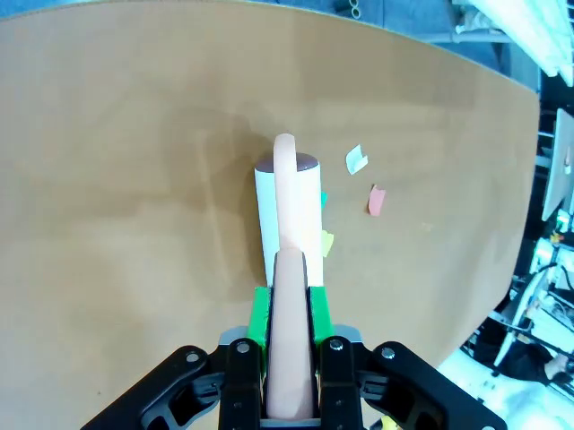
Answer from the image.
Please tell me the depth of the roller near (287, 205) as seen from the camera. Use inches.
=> ~6.2 inches
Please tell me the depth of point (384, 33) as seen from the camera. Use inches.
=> ~10.1 inches
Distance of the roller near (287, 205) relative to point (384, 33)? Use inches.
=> ~8.3 inches
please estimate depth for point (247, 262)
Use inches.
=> ~9.4 inches
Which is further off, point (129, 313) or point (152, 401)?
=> point (129, 313)
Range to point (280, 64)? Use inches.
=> ~8.3 inches
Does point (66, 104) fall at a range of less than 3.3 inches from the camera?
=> nope
